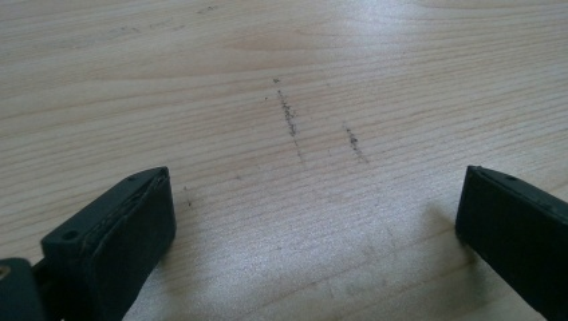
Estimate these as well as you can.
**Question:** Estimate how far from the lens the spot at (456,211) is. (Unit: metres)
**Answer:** 0.098 m.

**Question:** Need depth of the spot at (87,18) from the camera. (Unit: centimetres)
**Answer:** 14.5 cm.

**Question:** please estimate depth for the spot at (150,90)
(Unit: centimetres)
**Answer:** 12.4 cm.

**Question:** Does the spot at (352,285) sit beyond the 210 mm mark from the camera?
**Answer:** No.

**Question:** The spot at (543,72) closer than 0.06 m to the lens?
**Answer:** No.

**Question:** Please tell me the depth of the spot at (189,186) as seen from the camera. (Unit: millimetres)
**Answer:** 104 mm.

